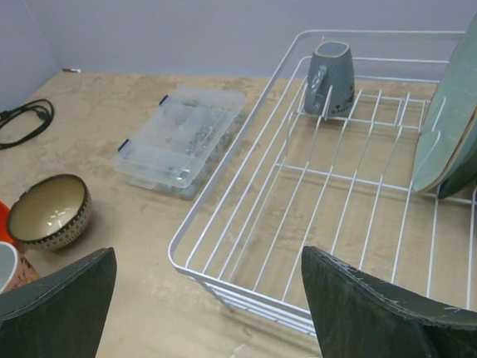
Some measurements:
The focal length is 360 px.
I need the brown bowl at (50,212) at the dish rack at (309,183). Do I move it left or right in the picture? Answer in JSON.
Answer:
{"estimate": "right"}
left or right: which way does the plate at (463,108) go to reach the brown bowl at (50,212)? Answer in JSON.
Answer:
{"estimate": "left"}
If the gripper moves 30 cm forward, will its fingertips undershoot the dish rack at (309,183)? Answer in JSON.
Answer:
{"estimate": false}
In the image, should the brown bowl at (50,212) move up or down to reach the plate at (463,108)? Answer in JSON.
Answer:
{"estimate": "up"}
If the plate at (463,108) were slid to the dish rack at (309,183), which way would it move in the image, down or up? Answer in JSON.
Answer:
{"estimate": "down"}
